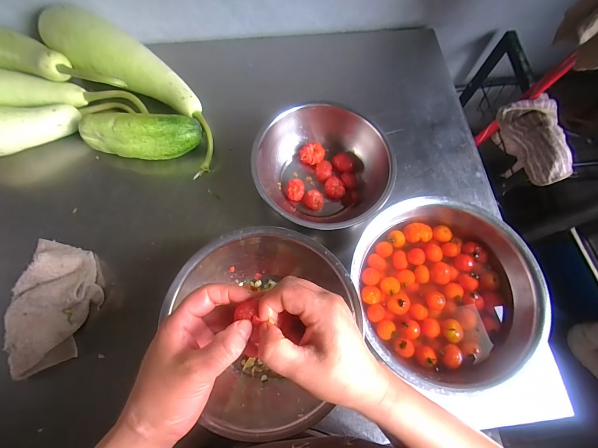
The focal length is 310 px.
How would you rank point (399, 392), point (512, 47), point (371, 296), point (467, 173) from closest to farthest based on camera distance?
point (399, 392) < point (371, 296) < point (467, 173) < point (512, 47)

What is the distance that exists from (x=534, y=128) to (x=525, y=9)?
26.7 centimetres

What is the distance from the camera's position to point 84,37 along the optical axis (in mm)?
516

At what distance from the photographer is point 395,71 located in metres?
0.606

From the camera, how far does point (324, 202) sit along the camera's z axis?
1.739 feet

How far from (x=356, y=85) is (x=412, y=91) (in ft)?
0.360

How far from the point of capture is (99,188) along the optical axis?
1.737 ft

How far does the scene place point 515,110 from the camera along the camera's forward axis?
0.612 metres

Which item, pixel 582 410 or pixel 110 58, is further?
pixel 582 410

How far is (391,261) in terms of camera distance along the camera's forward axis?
45.9 cm

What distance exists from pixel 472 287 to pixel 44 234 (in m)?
0.656

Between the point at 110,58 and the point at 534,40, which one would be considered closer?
the point at 110,58

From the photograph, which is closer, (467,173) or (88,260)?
(88,260)

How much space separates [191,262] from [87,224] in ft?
0.814

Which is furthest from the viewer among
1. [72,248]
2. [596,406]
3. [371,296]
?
[596,406]

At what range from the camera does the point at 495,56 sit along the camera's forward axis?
75.2 centimetres

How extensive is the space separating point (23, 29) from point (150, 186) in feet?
1.322

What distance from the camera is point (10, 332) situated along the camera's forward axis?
1.355 ft

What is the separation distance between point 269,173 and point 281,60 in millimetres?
287

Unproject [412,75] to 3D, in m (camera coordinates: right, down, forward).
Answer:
(0.223, -0.290, 0.603)

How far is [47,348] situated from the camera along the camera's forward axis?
418 mm

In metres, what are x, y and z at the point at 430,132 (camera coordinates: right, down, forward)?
(0.248, -0.174, 0.584)

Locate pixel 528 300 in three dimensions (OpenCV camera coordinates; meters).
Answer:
(0.306, 0.101, 0.410)
